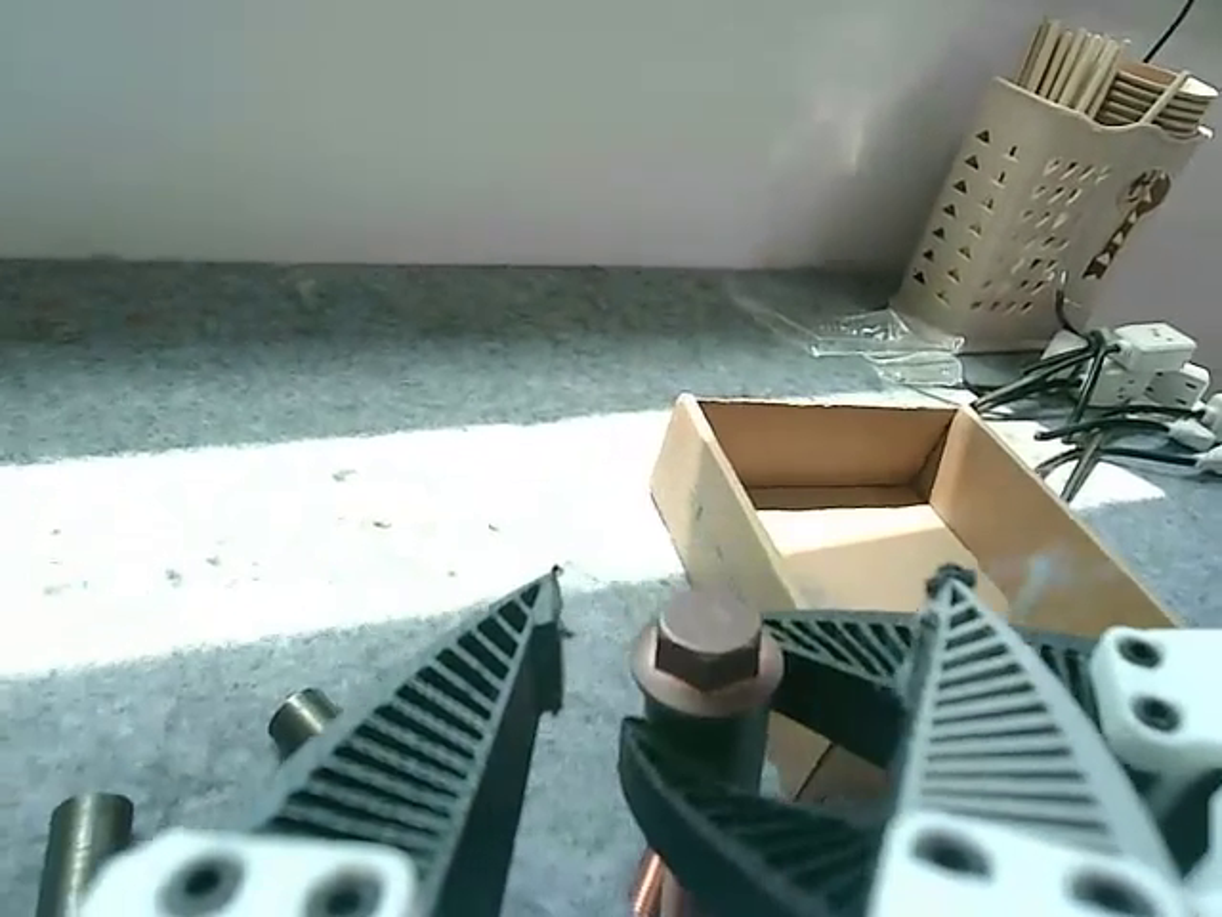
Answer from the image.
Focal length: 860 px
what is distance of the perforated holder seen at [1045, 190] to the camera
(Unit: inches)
20.4
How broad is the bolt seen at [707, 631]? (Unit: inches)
0.5
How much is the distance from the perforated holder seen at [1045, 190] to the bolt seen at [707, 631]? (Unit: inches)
19.9
